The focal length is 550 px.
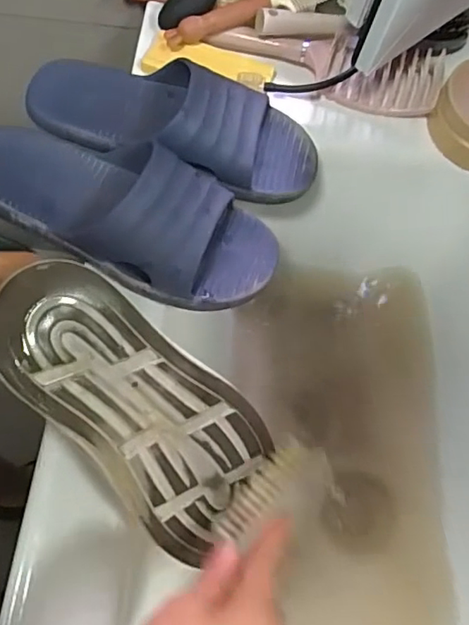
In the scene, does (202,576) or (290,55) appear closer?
(202,576)

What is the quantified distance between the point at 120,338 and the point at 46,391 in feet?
0.178

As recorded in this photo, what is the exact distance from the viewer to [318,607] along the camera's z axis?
0.528m

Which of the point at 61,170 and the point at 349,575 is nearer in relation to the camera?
the point at 61,170

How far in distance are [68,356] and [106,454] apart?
6.7 centimetres

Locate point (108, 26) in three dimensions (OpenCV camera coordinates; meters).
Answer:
(-0.162, -0.371, 0.646)

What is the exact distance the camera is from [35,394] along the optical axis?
329 mm

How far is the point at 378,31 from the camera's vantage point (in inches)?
17.21

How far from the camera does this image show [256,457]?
42.1 centimetres

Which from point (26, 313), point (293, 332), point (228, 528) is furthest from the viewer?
point (293, 332)

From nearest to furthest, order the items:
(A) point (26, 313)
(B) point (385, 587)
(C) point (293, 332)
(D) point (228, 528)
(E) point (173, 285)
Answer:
(A) point (26, 313), (D) point (228, 528), (E) point (173, 285), (B) point (385, 587), (C) point (293, 332)

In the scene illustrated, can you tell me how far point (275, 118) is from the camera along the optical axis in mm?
525

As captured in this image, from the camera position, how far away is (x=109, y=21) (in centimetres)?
64.1

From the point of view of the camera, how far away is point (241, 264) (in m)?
0.477

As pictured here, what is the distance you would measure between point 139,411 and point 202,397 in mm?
45

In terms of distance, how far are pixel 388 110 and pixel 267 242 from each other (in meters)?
0.203

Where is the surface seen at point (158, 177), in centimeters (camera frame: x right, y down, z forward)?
(-6.2, -11.0, 42.5)

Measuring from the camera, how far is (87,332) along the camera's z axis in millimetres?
341

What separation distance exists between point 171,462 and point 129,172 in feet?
0.798

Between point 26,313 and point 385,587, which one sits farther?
point 385,587

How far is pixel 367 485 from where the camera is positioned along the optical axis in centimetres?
56.4

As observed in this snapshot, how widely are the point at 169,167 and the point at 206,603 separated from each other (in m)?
0.294

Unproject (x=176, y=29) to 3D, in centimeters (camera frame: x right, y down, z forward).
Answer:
(-5.9, -29.4, 52.7)
